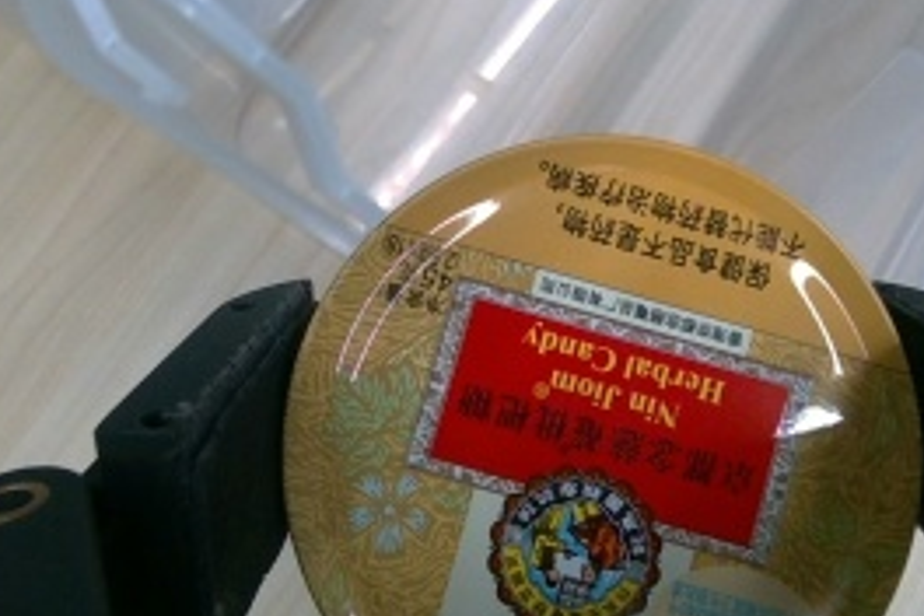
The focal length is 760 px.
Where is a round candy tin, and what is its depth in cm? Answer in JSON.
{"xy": [600, 446], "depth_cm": 7.9}
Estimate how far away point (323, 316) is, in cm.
8.1
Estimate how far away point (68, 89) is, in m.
0.25
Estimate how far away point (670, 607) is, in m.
0.08
